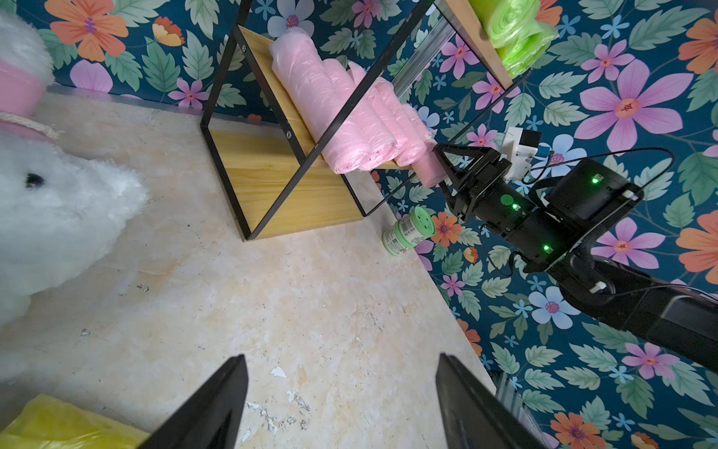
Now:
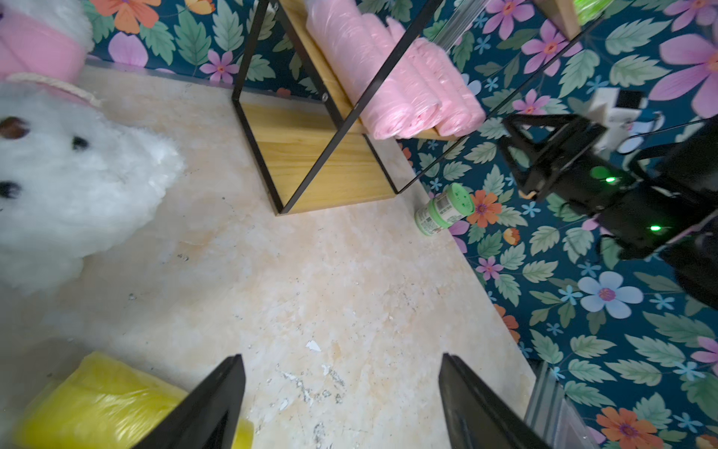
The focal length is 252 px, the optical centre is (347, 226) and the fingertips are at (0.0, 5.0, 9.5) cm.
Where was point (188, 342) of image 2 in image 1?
[146, 377]
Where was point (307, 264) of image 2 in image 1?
[275, 289]
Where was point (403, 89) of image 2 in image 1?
[360, 130]
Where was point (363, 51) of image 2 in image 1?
[323, 96]
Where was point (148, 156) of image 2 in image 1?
[108, 189]
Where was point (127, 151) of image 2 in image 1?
[86, 186]
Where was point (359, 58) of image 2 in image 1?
[320, 102]
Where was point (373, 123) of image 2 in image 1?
[332, 160]
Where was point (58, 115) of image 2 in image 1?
[12, 154]
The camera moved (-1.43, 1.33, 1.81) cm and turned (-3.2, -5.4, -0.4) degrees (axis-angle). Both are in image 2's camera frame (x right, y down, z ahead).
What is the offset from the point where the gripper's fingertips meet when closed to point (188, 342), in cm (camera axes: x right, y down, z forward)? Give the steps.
Match in image 1: (146, 377)
Lens distortion: small
Without the rotation = (146, 377) rotated by (3.2, 5.4, 0.4) degrees = (186, 348)
Disparity in y = 348 - 342 = 6 px, too small to triangulate
Depth ≈ 24.3 cm
Right of the camera ≈ -15.3 cm
Down from the camera ≈ 10.5 cm
From the fingertips = (right, down, depth) - fingertips = (-15.3, 10.5, 24.3) - (0.0, 5.0, 9.5) = (-15.3, 5.5, 14.8) cm
Between the fingers? no
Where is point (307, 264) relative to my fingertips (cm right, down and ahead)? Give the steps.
Match in image 1: (275, 289)
Lens distortion: small
Without the rotation = (275, 289) rotated by (3.2, 5.4, 0.4) degrees = (300, 273)
Disparity in y = 273 - 264 = 9 px, too small to triangulate
Depth ≈ 35.8 cm
Right of the camera ≈ -5.6 cm
Down from the camera ≈ 5.0 cm
From the fingertips = (right, down, depth) - fingertips = (-5.6, 5.0, 35.8) - (0.0, 5.0, 9.5) = (-5.6, 0.0, 26.3) cm
Between the fingers? no
